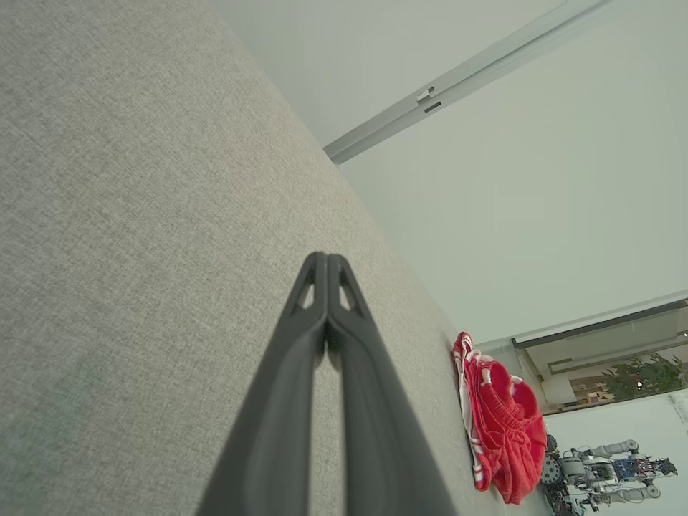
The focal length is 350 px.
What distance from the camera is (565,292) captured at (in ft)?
3.709

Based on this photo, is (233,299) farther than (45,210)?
Yes

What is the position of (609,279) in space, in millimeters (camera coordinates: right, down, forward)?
(786, 62, 1086)

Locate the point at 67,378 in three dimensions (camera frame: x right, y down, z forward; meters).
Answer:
(-0.100, 0.044, 0.119)

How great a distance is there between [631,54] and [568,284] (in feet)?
2.187

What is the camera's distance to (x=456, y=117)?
712mm

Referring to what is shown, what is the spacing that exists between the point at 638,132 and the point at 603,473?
3.100m

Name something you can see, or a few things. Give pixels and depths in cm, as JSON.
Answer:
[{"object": "garment", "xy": [501, 423], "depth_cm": 47.5}]

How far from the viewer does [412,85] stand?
660mm

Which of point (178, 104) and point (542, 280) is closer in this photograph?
point (178, 104)

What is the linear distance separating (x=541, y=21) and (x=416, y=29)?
20.5 centimetres

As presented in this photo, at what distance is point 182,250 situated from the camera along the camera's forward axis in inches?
6.94

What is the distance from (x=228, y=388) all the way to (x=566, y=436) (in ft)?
14.825

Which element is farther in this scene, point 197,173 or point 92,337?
point 197,173

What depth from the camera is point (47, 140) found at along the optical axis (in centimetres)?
13.4

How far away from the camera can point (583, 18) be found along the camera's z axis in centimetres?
58.4

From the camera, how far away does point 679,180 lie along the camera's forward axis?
2.715ft

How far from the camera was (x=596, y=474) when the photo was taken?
2.742 m
